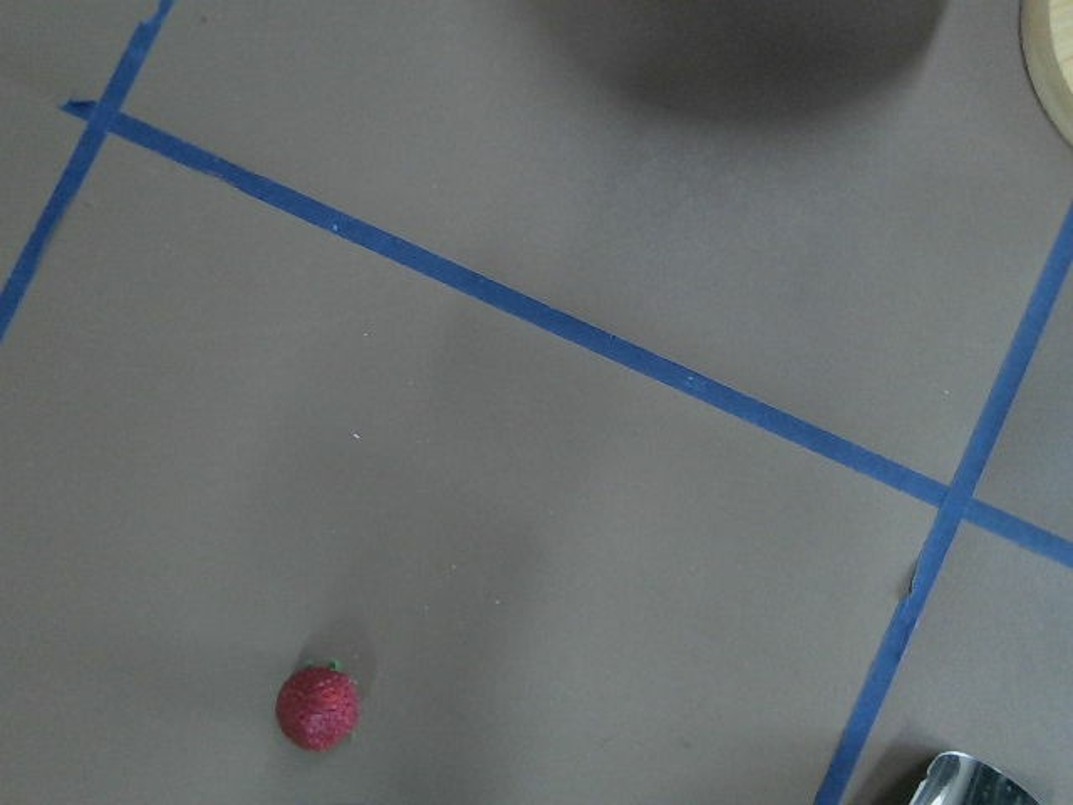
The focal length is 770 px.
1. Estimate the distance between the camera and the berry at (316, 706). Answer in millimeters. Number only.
293
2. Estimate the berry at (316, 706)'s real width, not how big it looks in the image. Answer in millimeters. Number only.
32
